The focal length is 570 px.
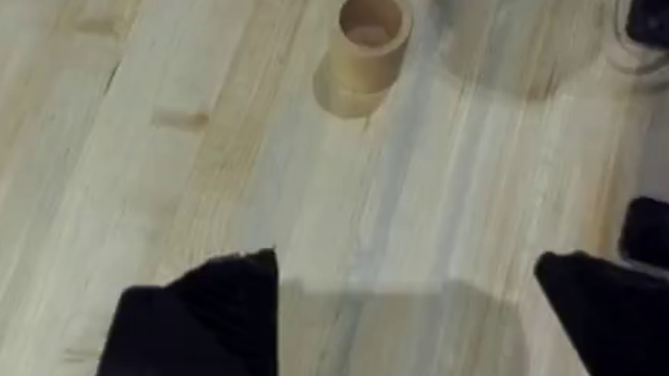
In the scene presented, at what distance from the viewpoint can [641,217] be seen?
0.42m

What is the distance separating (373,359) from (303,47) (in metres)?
0.25

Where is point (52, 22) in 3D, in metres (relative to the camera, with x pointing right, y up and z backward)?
(-0.239, 0.140, -0.470)

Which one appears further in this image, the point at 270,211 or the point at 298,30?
the point at 298,30

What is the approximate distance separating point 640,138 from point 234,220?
0.31m

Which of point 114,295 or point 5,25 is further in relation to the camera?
point 5,25

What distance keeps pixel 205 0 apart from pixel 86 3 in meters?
0.10

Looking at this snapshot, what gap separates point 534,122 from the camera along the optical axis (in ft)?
1.48

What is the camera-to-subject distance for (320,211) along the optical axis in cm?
42.9

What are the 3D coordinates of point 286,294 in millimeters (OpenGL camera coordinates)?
(-35, -78, -411)

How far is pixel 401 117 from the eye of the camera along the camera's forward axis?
17.73 inches

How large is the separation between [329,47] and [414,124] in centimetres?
8.7

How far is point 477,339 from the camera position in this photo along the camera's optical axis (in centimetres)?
40.5

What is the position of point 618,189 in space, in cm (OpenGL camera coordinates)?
(20.6, -0.2, -43.7)

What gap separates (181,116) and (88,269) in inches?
5.50

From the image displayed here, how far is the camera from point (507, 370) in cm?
40.0

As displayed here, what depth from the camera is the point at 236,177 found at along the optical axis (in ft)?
1.43

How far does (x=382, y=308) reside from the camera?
0.41 meters

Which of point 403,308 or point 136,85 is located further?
point 136,85

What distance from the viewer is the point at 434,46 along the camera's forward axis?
1.533ft

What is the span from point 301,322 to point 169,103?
203mm
